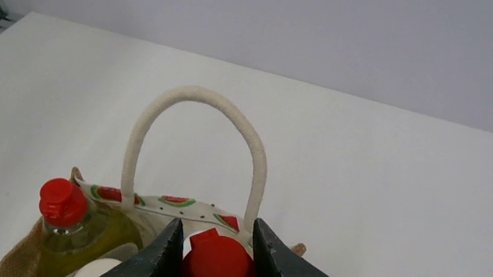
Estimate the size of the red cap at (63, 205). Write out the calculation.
Physical span ≈ 3.4 cm
Opposite edges: (48, 181), (74, 223)
Apparent span = √((74 - 48)² + (223 - 181)²) = 49 px
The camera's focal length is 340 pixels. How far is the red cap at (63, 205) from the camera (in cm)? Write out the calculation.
Depth = focal length × physical span / apparent span = 340 × 3.4 / 49 = 23.6 cm
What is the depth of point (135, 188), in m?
0.474
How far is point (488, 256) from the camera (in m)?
0.444
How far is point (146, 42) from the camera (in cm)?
68.4
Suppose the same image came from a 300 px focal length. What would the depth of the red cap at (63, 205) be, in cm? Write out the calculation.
Depth = focal length × physical span / apparent span = 300 × 3.4 / 49 = 20.8 cm
